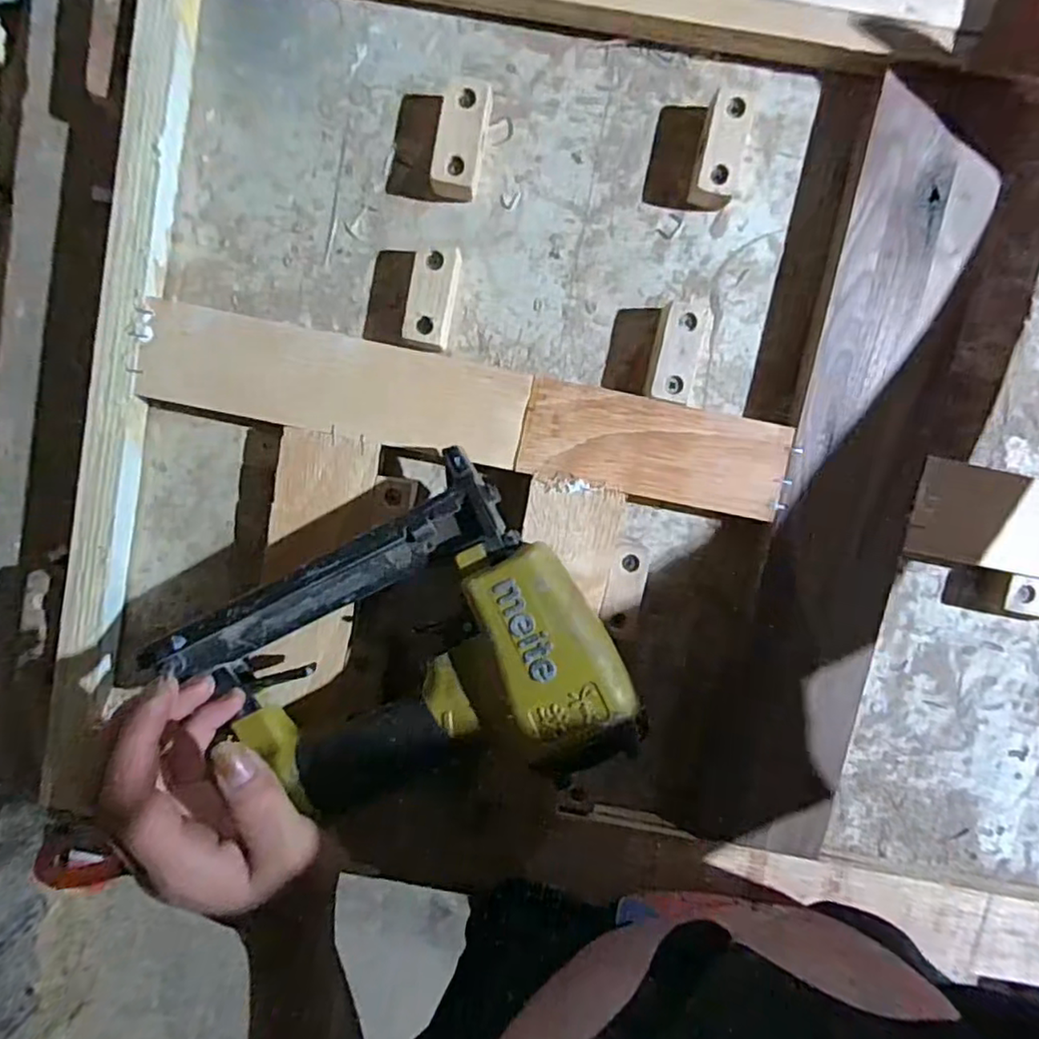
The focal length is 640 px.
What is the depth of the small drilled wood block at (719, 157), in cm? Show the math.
Edges: (737, 91), (708, 210)
Actual span ~ 6.2 cm
Span in pixels = sqrt((737 - 708)**2 + (210 - 91)**2) = 122 px
Depth = focal length * actual span / span in pixels = 640 * 6.2 / 122 = 32.5 cm
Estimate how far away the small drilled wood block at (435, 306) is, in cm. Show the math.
Edges: (439, 249), (422, 349)
Actual span ~ 5.3 cm
Span in pixels = sqrt((439 - 422)**2 + (349 - 249)**2) = 101 px
Depth = focal length * actual span / span in pixels = 640 * 5.3 / 101 = 33.6 cm
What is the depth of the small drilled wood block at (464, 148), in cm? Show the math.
Edges: (470, 79), (449, 200)
Actual span ~ 6.3 cm
Span in pixels = sqrt((470 - 449)**2 + (200 - 79)**2) = 123 px
Depth = focal length * actual span / span in pixels = 640 * 6.3 / 123 = 32.8 cm
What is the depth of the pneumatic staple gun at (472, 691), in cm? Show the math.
Edges: (271, 768), (568, 570)
Actual span ~ 17.7 cm
Span in pixels = sqrt((568 - 271)**2 + (768 - 570)**2) = 357 px
Depth = focal length * actual span / span in pixels = 640 * 17.7 / 357 = 31.7 cm
